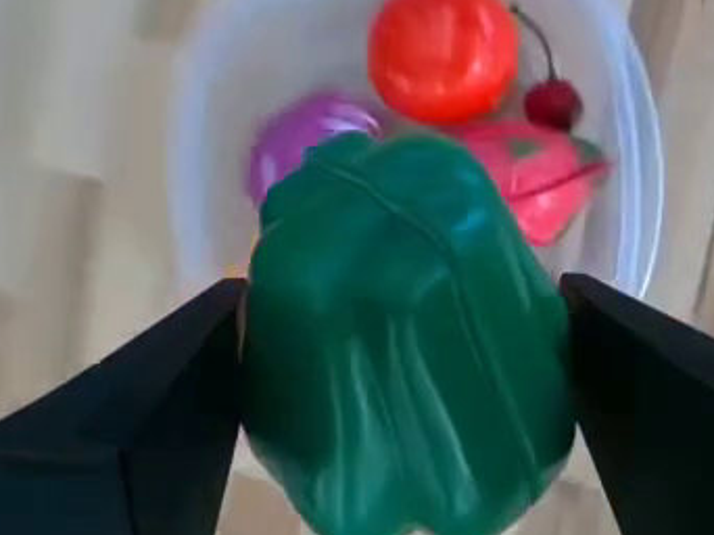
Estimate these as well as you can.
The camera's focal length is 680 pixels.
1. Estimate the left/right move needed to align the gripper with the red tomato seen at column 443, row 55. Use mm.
right: 22
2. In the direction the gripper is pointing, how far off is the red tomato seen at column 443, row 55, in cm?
13.3
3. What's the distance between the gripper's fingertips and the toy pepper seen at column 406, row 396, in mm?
27
